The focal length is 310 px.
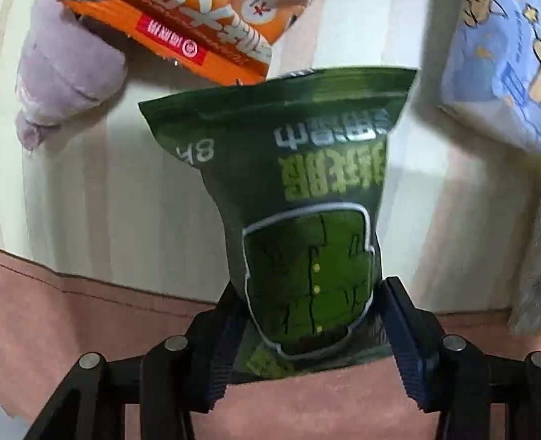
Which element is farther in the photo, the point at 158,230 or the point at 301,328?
the point at 158,230

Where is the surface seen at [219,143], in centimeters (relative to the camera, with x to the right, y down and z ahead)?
(-1.3, -1.8, 7.2)

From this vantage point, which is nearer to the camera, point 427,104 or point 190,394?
point 190,394

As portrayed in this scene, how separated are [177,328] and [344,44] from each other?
0.184m

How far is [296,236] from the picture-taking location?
79mm

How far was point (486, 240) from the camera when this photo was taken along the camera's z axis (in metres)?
0.160

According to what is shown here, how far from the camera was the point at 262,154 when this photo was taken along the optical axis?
0.235ft

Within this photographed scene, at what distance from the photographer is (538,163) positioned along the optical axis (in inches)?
5.55

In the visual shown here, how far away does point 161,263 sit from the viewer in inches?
6.47

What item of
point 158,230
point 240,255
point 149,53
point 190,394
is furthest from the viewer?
point 158,230

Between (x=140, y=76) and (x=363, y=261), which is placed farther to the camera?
(x=140, y=76)

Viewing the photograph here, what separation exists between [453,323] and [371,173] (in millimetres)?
167

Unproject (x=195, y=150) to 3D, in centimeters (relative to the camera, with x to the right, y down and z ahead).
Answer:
(-1.9, -1.7, 7.4)

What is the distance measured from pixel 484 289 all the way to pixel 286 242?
0.573ft

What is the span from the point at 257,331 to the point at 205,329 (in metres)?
0.019

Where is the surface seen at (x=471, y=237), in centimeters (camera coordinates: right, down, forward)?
(12.1, 1.3, 16.0)

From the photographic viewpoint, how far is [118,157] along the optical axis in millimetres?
144

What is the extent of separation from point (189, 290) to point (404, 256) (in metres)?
0.124

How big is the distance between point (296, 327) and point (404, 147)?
104 millimetres

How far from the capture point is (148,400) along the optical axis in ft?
0.176

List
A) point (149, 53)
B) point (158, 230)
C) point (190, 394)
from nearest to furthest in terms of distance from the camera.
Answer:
1. point (190, 394)
2. point (149, 53)
3. point (158, 230)

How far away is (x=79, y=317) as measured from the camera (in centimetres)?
17.9

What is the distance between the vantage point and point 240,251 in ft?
0.275
